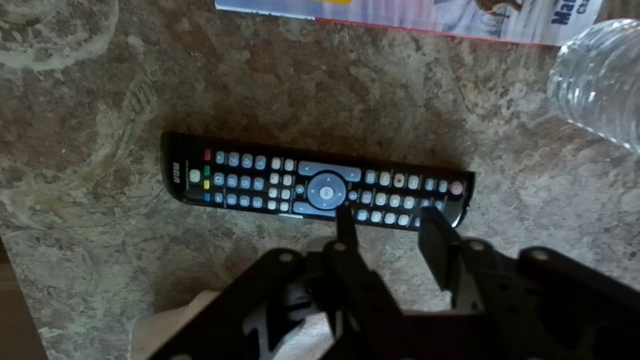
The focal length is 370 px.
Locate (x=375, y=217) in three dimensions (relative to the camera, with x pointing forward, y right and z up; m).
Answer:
(0.243, 0.035, -0.023)

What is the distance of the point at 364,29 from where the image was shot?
0.733 ft

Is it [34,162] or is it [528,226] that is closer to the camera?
[34,162]

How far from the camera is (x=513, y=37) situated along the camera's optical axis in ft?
0.75

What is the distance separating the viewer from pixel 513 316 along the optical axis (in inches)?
3.35

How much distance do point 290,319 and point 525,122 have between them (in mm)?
218

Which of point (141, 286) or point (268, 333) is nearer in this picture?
point (268, 333)

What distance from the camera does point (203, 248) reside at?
0.29 metres

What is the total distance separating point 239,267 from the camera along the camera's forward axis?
295 mm

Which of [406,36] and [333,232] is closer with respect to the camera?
[406,36]

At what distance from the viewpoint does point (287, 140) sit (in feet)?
0.83

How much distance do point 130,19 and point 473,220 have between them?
10.59 inches

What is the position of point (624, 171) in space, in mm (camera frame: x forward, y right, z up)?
(268, 220, 8)

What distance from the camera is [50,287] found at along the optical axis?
11.79 inches

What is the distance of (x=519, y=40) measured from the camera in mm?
229

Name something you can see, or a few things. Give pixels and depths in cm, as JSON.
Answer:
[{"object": "stone-patterned table", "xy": [259, 90], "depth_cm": 23.8}, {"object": "black remote control", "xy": [279, 173], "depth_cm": 23.3}]

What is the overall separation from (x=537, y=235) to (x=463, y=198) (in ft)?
0.32

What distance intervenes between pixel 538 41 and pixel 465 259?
0.18 m
